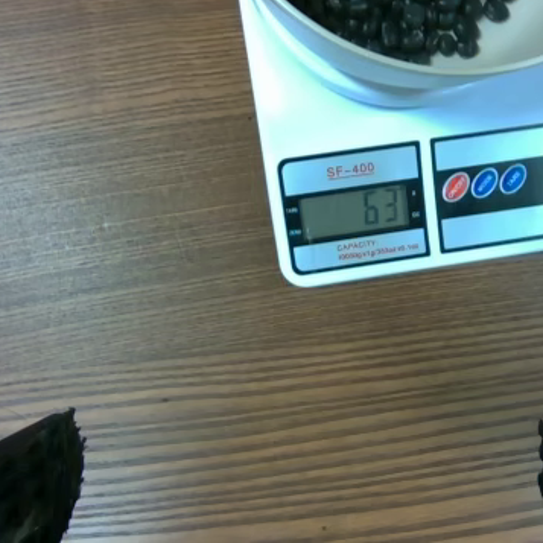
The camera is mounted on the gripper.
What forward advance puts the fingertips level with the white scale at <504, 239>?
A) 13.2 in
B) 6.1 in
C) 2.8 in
B
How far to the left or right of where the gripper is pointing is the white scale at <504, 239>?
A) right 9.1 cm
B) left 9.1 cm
A
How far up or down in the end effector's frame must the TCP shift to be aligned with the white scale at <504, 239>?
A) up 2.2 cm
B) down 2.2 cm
B
